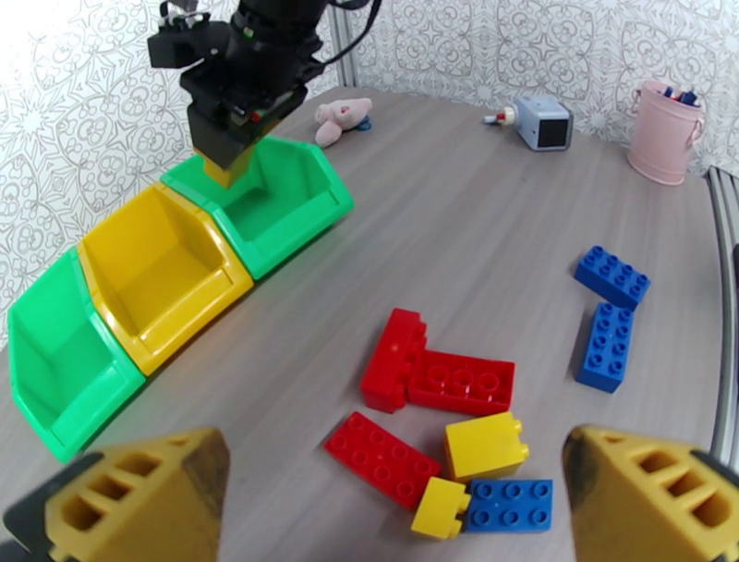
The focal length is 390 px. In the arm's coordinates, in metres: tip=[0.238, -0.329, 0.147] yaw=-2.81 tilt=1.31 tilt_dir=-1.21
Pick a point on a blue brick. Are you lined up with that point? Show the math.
Blue brick: pixel (503, 506)
Going straight down, the gripper lands at: (411, 520)
Offset right in the image ≈ 0.050 m
Offset up in the image ≈ 0.005 m
Image right, in the arm's axes = (cos(yaw), sin(yaw)) = (cos(-2.81), sin(-2.81)) = (-0.946, -0.326)
Image up, in the arm's axes = (-sin(yaw), cos(yaw)) = (0.326, -0.946)
Move = offset right * image right + offset up * image up = 0.050 * (-0.946, -0.326) + 0.005 * (0.326, -0.946) = (-0.046, -0.021) m
Target = tip + move = (0.238, -0.329) + (-0.046, -0.021) = (0.192, -0.350) m
Distance to move = sqrt((-0.046)^2 + (-0.021)^2) = 0.051 m
Lined up (within 0.02 m)? 0.051 >= 0.02, so no
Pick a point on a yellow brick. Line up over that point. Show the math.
Yellow brick: pixel (444, 500)
Going straight down, the gripper lands at: (411, 520)
Offset right in the image ≈ 0.018 m
Offset up in the image ≈ 0.010 m
Image right, in the arm's axes = (cos(yaw), sin(yaw)) = (cos(-2.81), sin(-2.81)) = (-0.946, -0.326)
Image up, in the arm's axes = (-sin(yaw), cos(yaw)) = (0.326, -0.946)
Move = offset right * image right + offset up * image up = 0.018 * (-0.946, -0.326) + 0.010 * (0.326, -0.946) = (-0.014, -0.015) m
Target = tip + move = (0.238, -0.329) + (-0.014, -0.015) = (0.224, -0.344) m
Distance to move = sqrt((-0.014)^2 + (-0.015)^2) = 0.021 m
Lined up before moving (within 0.02 m)? 0.021 >= 0.02, so no
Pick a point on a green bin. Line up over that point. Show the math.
Green bin: pixel (291, 196)
Going straight down, the gripper lands at: (411, 520)
Offset right in the image ≈ -0.118 m
Offset up in the image ≈ 0.322 m
Image right, in the arm's axes = (cos(yaw), sin(yaw)) = (cos(-2.81), sin(-2.81)) = (-0.946, -0.326)
Image up, in the arm's axes = (-sin(yaw), cos(yaw)) = (0.326, -0.946)
Move = offset right * image right + offset up * image up = -0.118 * (-0.946, -0.326) + 0.322 * (0.326, -0.946) = (0.217, -0.266) m
Target = tip + move = (0.238, -0.329) + (0.217, -0.266) = (0.455, -0.595) m
Distance to move = sqrt(0.217^2 + (-0.266)^2) = 0.343 m
Lined up before moving (within 0.02 m)? 0.343 >= 0.02, so no
